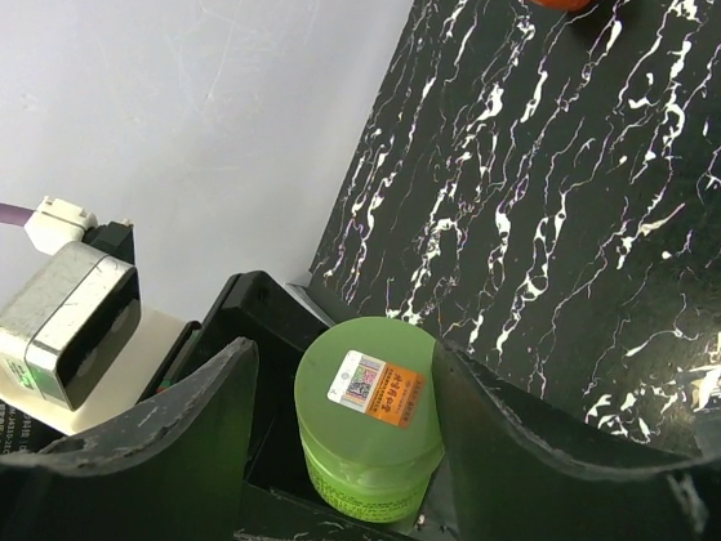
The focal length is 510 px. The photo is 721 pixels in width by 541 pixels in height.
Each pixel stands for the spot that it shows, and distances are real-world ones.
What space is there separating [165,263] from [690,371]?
0.63 metres

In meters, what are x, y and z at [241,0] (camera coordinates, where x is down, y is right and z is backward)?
(-0.345, -0.152, -0.640)

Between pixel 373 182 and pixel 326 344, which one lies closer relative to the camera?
pixel 326 344

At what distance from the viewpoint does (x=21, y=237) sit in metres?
0.61

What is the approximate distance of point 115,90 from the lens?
608mm

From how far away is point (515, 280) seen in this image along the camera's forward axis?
0.47m

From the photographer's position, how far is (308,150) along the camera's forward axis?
0.75m

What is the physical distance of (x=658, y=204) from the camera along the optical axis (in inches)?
15.03

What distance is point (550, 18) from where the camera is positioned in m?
0.51

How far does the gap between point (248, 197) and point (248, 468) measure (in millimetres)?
581

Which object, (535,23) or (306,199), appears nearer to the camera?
(535,23)

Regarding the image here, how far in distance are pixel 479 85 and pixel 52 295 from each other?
1.709 ft

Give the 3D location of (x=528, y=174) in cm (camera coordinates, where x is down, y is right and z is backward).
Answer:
(-9.2, 16.0, -48.6)

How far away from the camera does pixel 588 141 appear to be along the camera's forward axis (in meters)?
0.44

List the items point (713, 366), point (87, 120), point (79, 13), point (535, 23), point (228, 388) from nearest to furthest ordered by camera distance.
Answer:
1. point (228, 388)
2. point (713, 366)
3. point (535, 23)
4. point (79, 13)
5. point (87, 120)

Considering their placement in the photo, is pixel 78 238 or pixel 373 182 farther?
pixel 373 182

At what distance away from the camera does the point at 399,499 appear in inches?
6.18

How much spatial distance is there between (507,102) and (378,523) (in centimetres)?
46.4

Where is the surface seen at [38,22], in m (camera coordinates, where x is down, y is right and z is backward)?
(-0.276, -0.358, -0.550)

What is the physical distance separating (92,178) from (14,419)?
1.675ft

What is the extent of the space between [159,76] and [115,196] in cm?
16.3

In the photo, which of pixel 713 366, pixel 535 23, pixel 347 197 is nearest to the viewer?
pixel 713 366

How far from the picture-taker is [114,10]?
1.902ft
